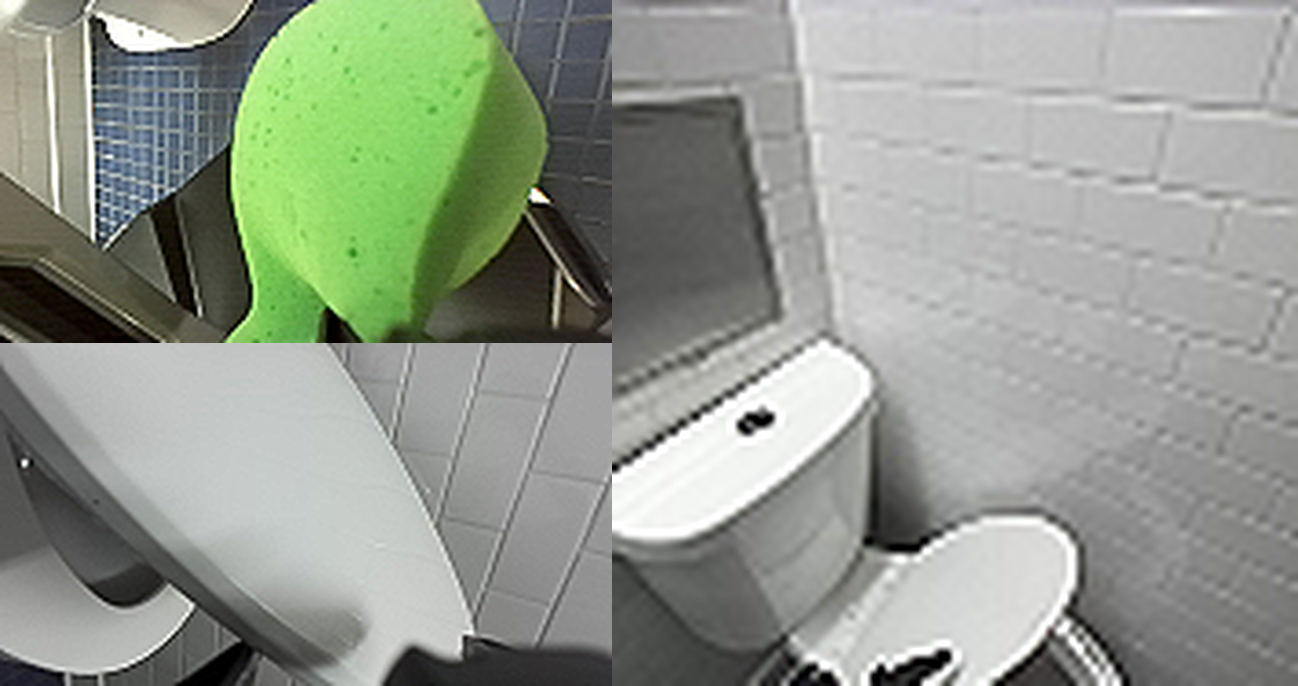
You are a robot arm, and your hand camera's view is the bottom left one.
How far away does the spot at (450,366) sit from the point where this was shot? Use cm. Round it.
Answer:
Around 40cm.
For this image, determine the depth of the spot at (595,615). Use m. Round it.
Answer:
Around 0.40m.
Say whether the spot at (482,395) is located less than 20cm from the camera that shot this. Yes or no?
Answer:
No.
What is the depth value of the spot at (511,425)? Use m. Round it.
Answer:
Around 0.39m.
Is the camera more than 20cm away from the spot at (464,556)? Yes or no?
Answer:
Yes.
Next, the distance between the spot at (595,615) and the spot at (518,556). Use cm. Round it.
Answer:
Around 11cm.
